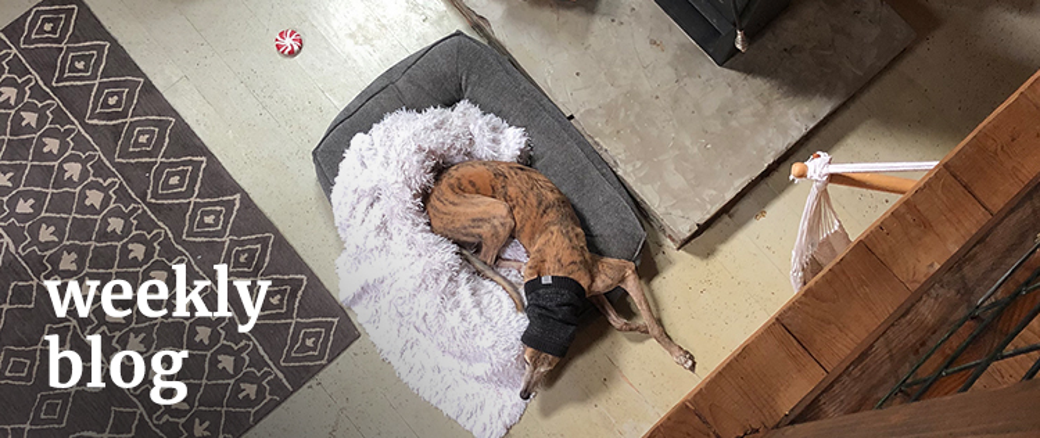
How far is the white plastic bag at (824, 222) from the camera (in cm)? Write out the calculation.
Edges: (814, 153), (810, 281)
Actual size ≈ 35.1 cm
Size in pixels = √((814 − 810)² + (281 − 153)²) = 128 px
Focal length ≈ 790 px
Depth = focal length × actual size ÷ size in pixels = 790 × 35.1 ÷ 128 = 216.6 cm
